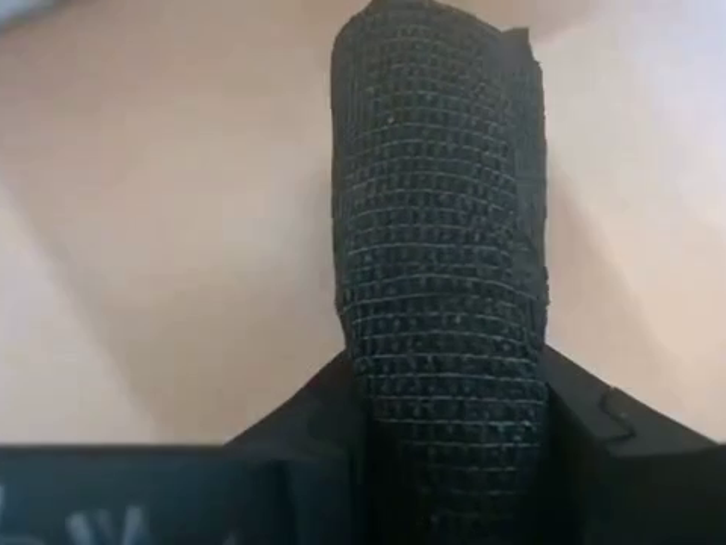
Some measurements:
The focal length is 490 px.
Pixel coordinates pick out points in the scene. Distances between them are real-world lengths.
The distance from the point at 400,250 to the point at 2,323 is 11.2 cm.
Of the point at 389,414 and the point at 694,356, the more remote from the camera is the point at 694,356.
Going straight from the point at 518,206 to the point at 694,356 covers 11.8 cm.
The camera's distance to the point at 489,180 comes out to 8.4 cm.
